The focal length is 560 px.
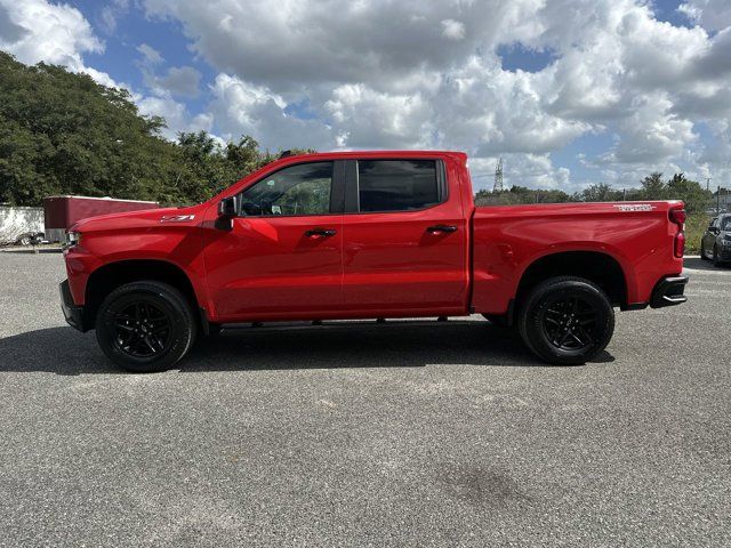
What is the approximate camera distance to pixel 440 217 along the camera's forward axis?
194 inches

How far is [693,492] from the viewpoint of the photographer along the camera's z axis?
9.29 ft

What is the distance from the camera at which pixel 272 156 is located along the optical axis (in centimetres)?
5003

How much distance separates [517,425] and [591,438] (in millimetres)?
454

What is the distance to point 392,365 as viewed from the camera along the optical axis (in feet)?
16.8

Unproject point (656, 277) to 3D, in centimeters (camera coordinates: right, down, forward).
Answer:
(264, 4, 504)

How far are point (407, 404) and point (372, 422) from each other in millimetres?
431

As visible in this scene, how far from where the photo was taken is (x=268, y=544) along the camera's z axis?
2439mm

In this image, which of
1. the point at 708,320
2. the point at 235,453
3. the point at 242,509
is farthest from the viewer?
the point at 708,320

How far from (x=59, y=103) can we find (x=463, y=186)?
32.4m

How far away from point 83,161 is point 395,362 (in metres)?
30.0

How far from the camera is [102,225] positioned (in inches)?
192

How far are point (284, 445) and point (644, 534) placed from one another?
198 cm

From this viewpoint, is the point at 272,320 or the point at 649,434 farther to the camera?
the point at 272,320

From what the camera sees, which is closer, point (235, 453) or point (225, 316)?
point (235, 453)

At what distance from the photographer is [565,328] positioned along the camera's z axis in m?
5.09

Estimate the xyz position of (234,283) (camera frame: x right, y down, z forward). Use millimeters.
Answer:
(-1156, 86, 4906)

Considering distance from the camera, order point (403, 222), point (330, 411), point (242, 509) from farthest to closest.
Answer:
point (403, 222)
point (330, 411)
point (242, 509)

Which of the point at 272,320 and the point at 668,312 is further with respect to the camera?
the point at 668,312

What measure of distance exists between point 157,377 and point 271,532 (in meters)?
2.73

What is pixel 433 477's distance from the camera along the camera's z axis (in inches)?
118

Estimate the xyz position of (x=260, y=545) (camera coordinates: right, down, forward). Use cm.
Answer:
(-46, 119, 243)

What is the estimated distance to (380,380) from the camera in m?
4.67
